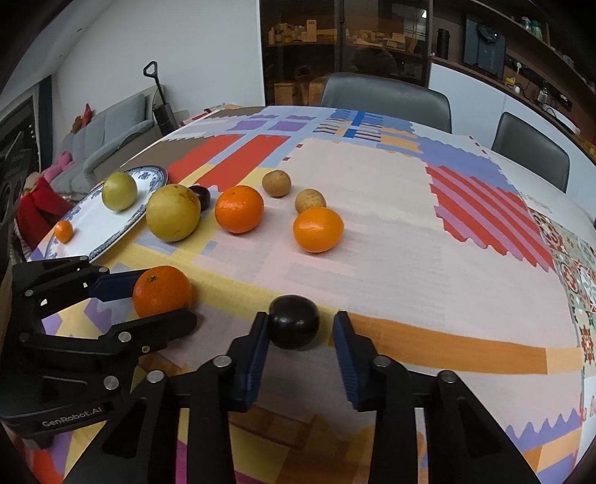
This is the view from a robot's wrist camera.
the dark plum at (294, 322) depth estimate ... 4.3 in
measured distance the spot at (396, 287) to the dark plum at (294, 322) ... 3.1 in
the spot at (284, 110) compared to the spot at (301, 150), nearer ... the spot at (301, 150)
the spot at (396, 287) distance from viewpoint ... 5.8 in
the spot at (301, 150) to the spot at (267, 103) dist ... 42.0 in
